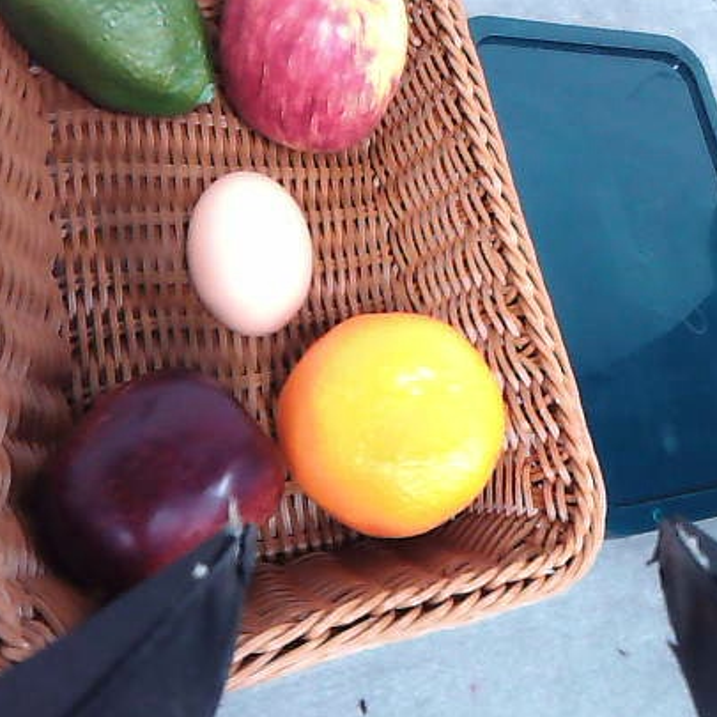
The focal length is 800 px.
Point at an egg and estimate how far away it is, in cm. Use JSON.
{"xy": [250, 254], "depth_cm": 27.8}
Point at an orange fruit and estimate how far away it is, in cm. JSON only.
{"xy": [390, 422], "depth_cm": 25.3}
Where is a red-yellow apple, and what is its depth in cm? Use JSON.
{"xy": [314, 41], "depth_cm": 28.6}
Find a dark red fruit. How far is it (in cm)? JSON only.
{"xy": [156, 477], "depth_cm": 22.0}
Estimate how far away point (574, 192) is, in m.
0.410
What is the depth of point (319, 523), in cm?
29.4
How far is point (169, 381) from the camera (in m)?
0.237
